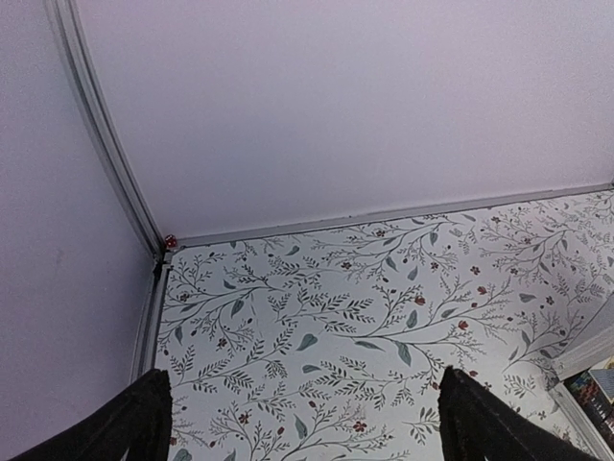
Tell me by how much the spot at [351, 245] is farther from the camera than the spot at [254, 374]. Give it in mm.
Answer: 150 mm.
Work out how far the spot at [73, 227] is from the camera's viewpoint. Give it in mm.
Answer: Somewhere near 357 mm.
How far is the spot at [346, 223] from me, looking through this camera? Give it in mm.
Answer: 580 mm.
